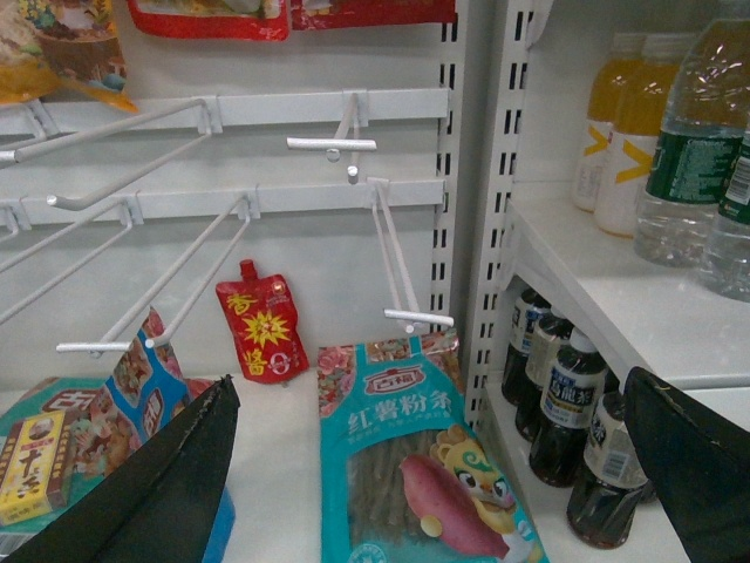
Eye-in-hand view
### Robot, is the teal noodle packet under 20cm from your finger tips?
Nope.

